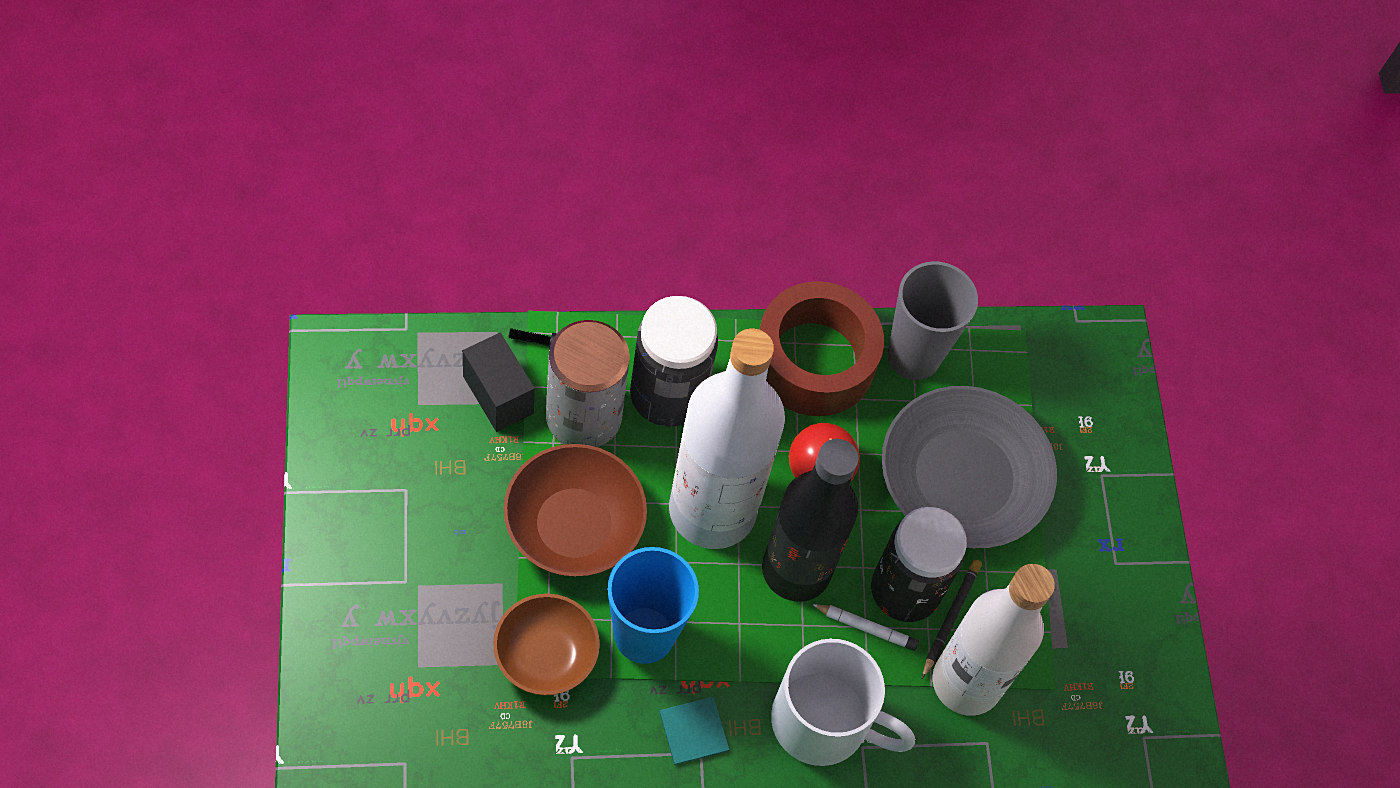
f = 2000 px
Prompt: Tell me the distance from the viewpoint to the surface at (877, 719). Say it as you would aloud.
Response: One hundred fifty-seven centimetres

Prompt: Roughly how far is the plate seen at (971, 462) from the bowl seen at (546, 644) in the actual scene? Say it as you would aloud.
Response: Forty-one centimetres

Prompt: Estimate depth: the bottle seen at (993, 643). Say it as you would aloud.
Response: One hundred fifty-two centimetres

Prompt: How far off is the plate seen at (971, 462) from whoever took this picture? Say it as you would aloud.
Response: One hundred seventy-five centimetres

